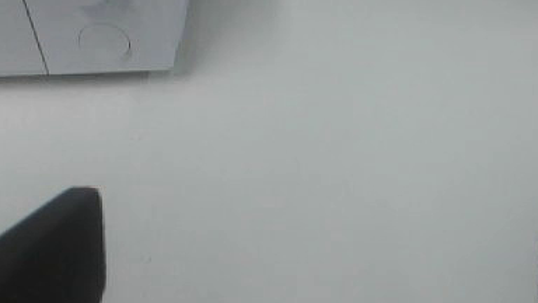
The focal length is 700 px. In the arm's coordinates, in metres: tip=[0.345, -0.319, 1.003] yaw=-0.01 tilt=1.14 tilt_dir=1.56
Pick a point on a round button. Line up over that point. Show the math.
Round button: at (104, 41)
Going straight down, the gripper lands: below the image
Error right in the image ≈ -0.152 m
Error up in the image ≈ 0.302 m
Image right, in the arm's axes = (cos(yaw), sin(yaw)) = (cos(-0.01), sin(-0.01)) = (1.000, -0.010)
Image up, in the arm's axes = (-sin(yaw), cos(yaw)) = (0.010, 1.000)
Move = error right × image right + error up × image up = -0.152 × (1.000, -0.010) + 0.302 × (0.010, 1.000) = (-0.149, 0.304) m
Target = tip + move = (0.345, -0.319) + (-0.149, 0.304) = (0.196, -0.015) m
Length of the move = √((-0.149)² + 0.304²) = 0.339 m
Already lined up (within 0.02 m)? 0.339 ≥ 0.02, so no
